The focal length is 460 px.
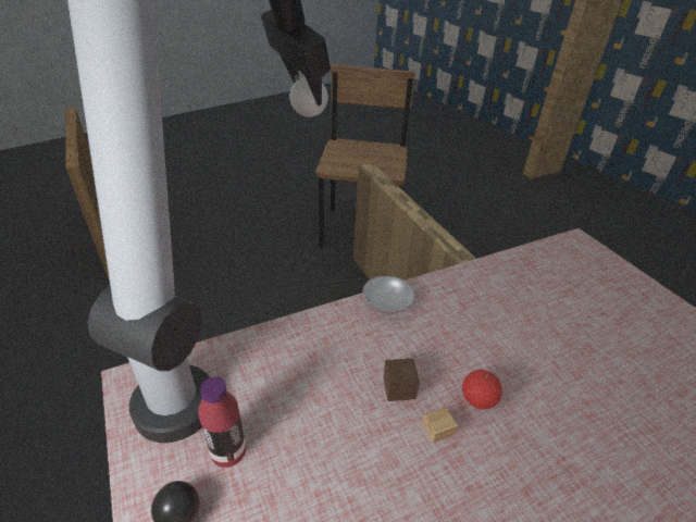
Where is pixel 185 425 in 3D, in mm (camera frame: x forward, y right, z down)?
(649, -229, 232)

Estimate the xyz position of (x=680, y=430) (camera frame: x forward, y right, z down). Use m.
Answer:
(0.709, 0.511, 0.260)

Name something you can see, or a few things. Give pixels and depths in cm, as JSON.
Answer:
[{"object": "bowl", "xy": [388, 295], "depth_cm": 91.6}, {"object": "bottle", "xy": [221, 423], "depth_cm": 57.3}, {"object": "ball", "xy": [175, 502], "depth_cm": 54.6}, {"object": "block", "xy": [439, 424], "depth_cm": 67.3}]

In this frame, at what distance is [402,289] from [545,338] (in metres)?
0.277

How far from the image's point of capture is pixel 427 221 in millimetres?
1778

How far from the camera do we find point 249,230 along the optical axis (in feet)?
8.650

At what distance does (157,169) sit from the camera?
48.2cm

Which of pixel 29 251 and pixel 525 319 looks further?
pixel 29 251

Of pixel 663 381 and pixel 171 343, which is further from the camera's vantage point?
pixel 663 381

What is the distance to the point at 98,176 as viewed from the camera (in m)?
0.468

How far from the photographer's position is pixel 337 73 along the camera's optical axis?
7.609 ft

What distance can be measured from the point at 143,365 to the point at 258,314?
1.539 metres

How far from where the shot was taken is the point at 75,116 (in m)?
2.275

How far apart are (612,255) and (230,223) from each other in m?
2.086

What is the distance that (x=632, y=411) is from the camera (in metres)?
0.732

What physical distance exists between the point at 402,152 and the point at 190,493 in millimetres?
2126

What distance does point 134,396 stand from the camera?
679 millimetres

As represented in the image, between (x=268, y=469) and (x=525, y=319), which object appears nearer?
(x=268, y=469)
